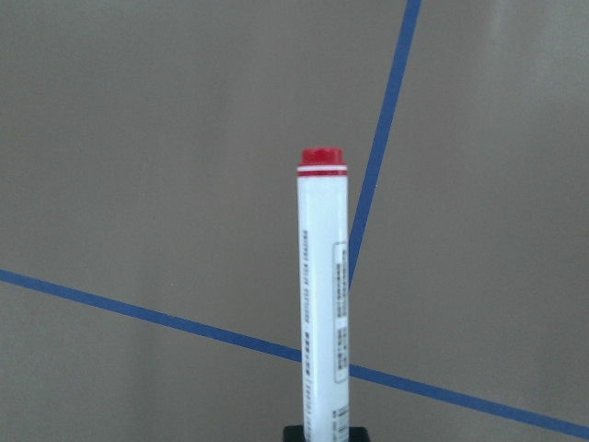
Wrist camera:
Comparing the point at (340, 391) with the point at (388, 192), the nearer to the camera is the point at (340, 391).
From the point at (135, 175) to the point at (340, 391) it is 0.278 meters.
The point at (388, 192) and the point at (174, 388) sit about 0.243 meters from each other.
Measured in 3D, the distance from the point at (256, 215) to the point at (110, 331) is 0.164 meters.
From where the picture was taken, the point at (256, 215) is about 0.338 meters away.
